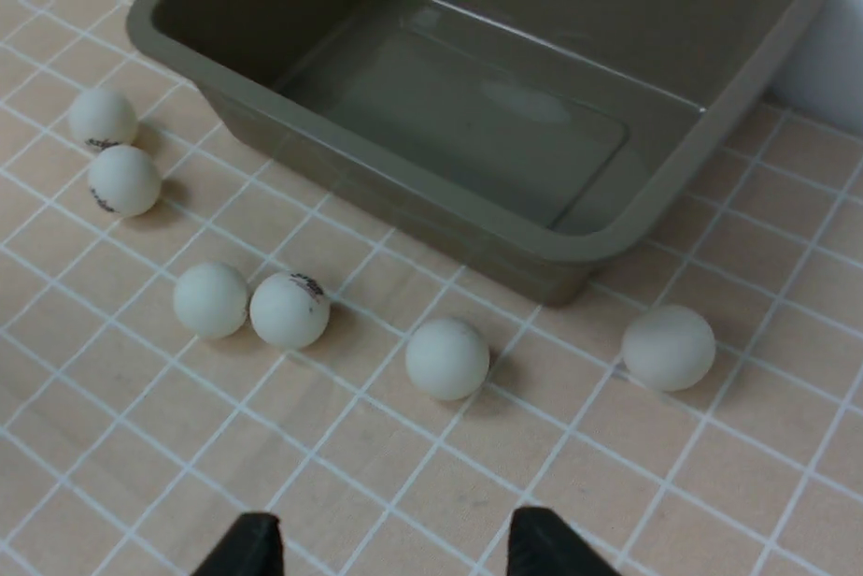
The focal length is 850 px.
Would the single ball @ (446, 359) go between two walls 3in apart? (yes/no) -> yes
Please tell me the depth of the single ball @ (446, 359) as seen from the camera. (Unit: inches) Digits only. -> 15.4
